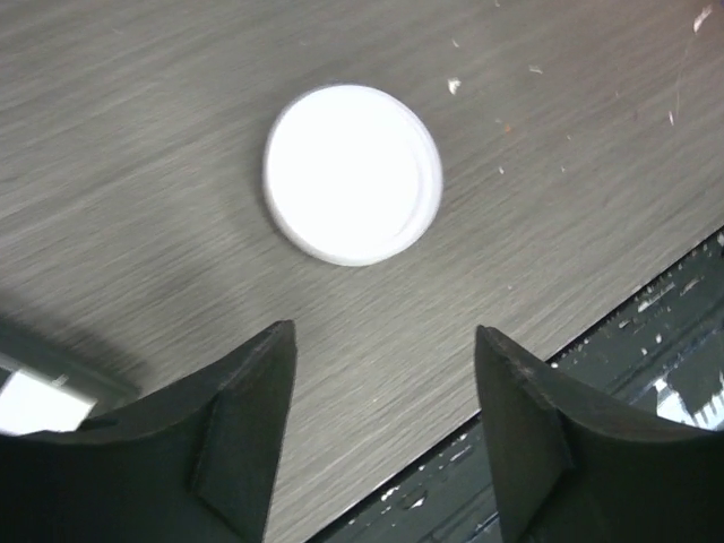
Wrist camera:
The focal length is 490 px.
Depth reading at the spot at pixel <96, 395>?
a: 466 millimetres b: 239 millimetres c: 909 millimetres d: 1773 millimetres
=> b
Depth reading at the spot at pixel <571, 294>?
a: 335 millimetres b: 202 millimetres
=> a
Depth reading at the spot at pixel <154, 344>?
a: 403 millimetres b: 265 millimetres c: 613 millimetres d: 932 millimetres
=> b
Depth reading at the spot at pixel <388, 307>?
a: 1093 millimetres b: 2087 millimetres c: 299 millimetres d: 572 millimetres
=> c
